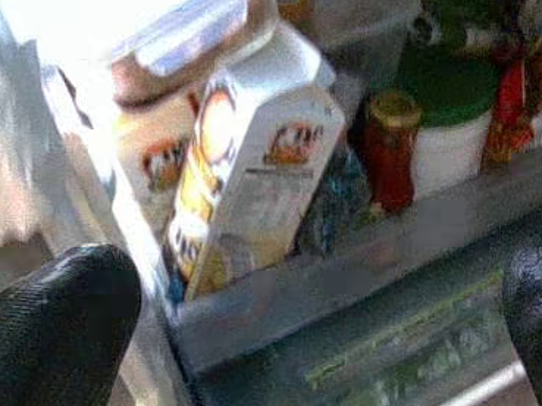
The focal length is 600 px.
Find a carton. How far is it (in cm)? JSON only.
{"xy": [248, 166], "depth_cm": 37.6}
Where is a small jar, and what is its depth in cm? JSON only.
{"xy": [389, 147], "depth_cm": 44.3}
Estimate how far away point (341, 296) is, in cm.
52.4
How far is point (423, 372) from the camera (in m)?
0.524
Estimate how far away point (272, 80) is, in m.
0.355
